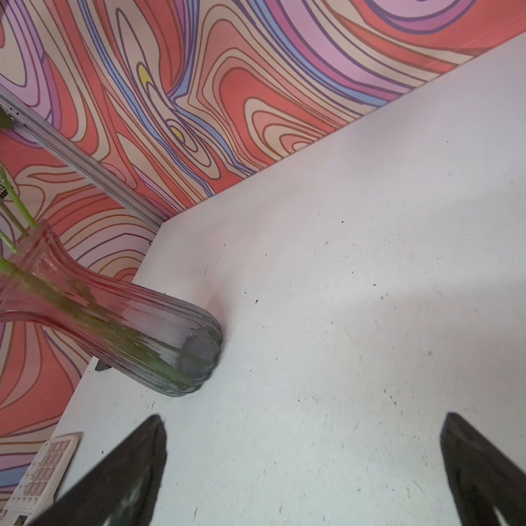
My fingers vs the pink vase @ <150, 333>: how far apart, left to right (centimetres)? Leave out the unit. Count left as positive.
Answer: +15.2
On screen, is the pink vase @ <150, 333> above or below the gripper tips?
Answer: above
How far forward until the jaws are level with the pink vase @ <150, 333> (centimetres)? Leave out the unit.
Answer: 18.5
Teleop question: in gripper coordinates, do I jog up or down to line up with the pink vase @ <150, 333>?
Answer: down
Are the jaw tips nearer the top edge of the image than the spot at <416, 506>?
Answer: yes
